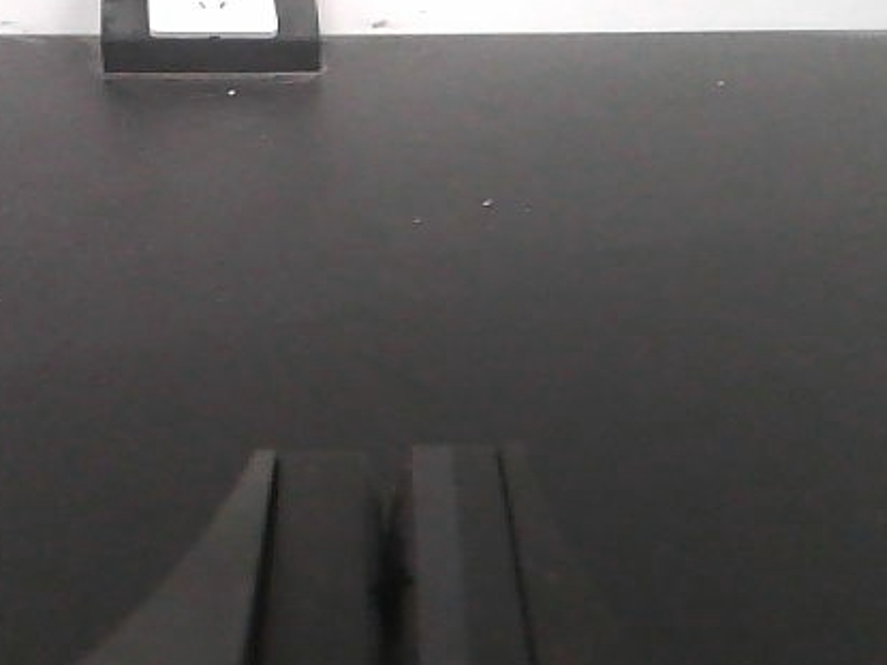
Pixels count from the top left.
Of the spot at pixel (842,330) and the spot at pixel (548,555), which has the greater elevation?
spot at pixel (548,555)
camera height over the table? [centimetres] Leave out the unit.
23.7
